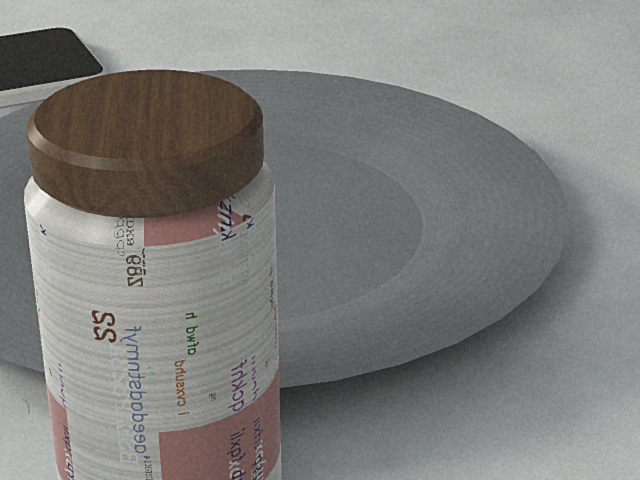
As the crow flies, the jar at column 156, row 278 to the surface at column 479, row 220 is 9 inches.
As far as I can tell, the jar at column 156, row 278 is 13 inches from the camera.
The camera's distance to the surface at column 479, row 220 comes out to 20 inches.
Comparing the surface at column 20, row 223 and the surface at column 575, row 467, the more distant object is the surface at column 20, row 223.
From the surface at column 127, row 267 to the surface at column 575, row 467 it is 6 inches.
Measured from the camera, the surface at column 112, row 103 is 13 inches away.
